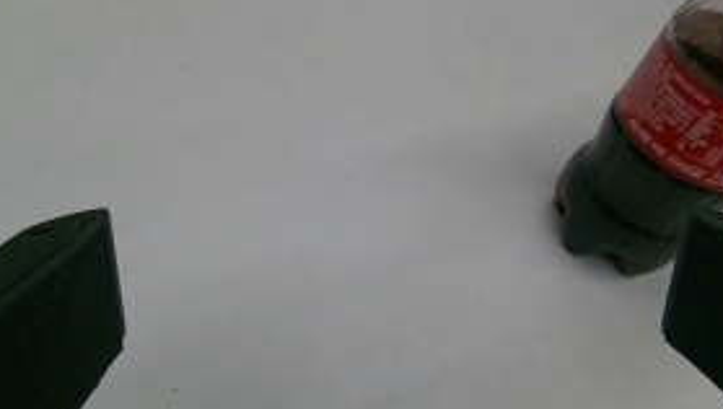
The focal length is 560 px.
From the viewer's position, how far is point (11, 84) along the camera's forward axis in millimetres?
263

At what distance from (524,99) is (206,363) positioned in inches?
8.85

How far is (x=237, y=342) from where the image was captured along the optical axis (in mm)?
206

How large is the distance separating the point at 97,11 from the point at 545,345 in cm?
28.2

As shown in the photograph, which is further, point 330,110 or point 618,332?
point 330,110

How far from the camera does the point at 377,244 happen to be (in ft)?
0.800

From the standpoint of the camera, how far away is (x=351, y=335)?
21.6 centimetres

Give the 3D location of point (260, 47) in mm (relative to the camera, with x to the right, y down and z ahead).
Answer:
(-55, -85, 310)

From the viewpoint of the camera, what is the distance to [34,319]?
6.9cm

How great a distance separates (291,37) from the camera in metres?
0.319

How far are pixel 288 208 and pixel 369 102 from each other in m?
0.083

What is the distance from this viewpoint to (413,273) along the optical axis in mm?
238

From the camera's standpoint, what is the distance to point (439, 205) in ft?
0.864

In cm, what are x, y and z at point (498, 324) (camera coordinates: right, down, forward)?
(5.6, 5.0, 23.0)

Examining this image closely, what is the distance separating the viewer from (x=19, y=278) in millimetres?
68

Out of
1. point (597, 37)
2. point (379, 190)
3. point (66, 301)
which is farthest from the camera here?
point (597, 37)

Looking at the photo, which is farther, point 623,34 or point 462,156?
point 623,34

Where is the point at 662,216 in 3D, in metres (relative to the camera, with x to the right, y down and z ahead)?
(0.116, 0.005, 0.218)

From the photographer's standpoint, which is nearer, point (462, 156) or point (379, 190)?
point (379, 190)

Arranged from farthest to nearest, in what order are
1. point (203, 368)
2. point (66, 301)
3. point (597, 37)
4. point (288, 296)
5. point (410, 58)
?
point (597, 37) → point (410, 58) → point (288, 296) → point (203, 368) → point (66, 301)

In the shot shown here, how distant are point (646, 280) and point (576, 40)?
0.591ft

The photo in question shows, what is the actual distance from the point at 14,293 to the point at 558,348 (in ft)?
0.686

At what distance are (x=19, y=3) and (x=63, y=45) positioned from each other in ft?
0.139
